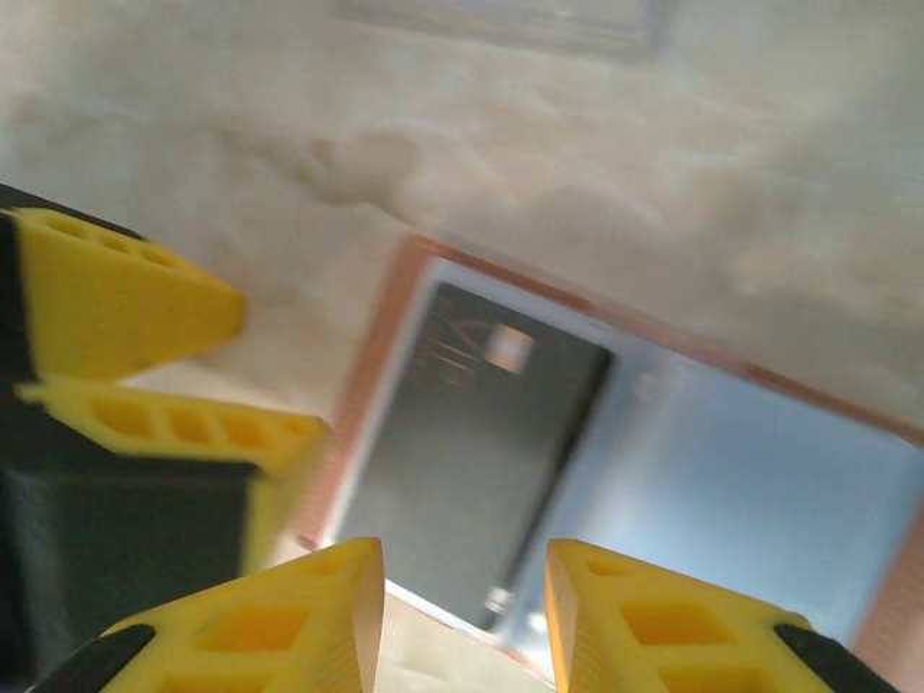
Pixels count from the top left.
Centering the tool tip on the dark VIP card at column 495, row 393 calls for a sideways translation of 1 cm right.
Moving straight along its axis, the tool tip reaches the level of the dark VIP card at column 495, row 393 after 7 cm.
